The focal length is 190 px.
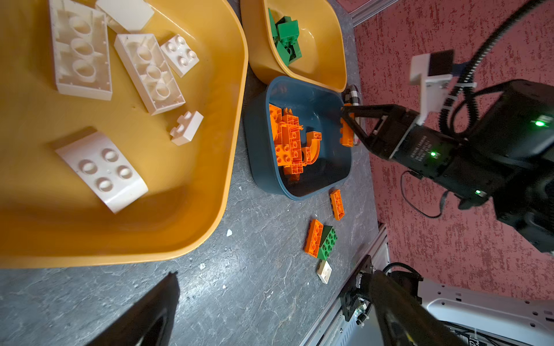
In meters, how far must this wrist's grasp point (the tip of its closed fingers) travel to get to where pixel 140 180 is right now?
0.150

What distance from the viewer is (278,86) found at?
0.276m

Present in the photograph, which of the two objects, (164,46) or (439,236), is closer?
(164,46)

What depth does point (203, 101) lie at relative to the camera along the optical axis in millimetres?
242

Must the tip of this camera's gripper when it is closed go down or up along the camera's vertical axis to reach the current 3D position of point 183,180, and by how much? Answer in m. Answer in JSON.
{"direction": "up", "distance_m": 0.040}

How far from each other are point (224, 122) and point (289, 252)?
9.70 inches

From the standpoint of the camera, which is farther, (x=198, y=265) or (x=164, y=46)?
(x=198, y=265)

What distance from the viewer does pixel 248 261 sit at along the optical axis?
0.931 feet

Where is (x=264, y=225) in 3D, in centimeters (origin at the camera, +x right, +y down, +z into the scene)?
(-1.7, 8.0, 31.1)

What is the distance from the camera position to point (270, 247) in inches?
12.51

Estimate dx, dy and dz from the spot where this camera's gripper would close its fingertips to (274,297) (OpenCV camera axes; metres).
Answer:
(0.000, 0.141, 0.220)

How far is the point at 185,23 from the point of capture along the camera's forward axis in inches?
8.80

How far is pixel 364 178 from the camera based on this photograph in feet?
2.124

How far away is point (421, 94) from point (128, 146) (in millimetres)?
353

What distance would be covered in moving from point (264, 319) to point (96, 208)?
0.264 meters

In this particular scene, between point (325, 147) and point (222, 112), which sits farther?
point (325, 147)

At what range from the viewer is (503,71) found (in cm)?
50.9

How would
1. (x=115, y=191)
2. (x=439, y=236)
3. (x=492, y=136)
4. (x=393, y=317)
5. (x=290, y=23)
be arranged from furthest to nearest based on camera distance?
(x=439, y=236) > (x=290, y=23) > (x=492, y=136) > (x=115, y=191) > (x=393, y=317)

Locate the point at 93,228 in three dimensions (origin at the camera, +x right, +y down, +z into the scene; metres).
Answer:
(-0.150, 0.044, 0.160)

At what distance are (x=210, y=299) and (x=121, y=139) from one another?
19.5 centimetres

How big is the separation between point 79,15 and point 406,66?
795mm

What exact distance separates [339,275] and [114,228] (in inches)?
18.50

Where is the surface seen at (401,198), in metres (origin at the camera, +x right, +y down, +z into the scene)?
(0.467, 0.094, 0.712)

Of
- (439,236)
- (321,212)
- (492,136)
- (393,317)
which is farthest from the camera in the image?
(439,236)

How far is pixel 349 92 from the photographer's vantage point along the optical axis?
541mm

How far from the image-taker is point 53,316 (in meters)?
0.148

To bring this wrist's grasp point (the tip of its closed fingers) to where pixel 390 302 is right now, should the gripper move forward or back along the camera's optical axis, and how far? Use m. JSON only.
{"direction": "back", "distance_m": 0.017}
